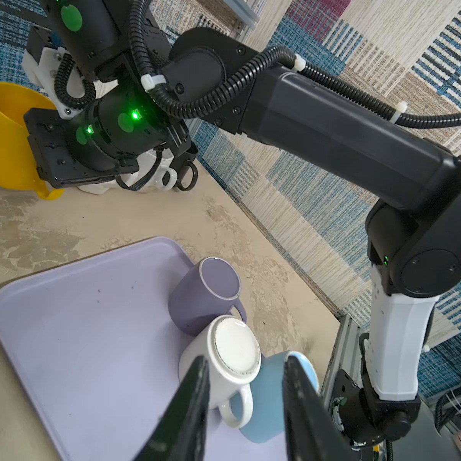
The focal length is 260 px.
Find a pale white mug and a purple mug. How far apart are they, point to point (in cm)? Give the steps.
Pale white mug: at (226, 343), depth: about 31.9 cm
Purple mug: at (203, 298), depth: about 35.8 cm
Gap in the image plane: about 5.4 cm
Depth gap = 35.8 - 31.9 = 3.9 cm
Total distance = sqrt(gap in the image plane^2 + depth gap^2) = sqrt(5.4^2 + 3.9^2) = 6.7 cm
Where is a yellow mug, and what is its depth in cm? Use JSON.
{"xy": [0, 154], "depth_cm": 28.5}
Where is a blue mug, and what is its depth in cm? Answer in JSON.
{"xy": [264, 426], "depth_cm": 33.1}
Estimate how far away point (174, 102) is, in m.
0.194
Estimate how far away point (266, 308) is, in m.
0.542
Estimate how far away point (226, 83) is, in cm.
18.9
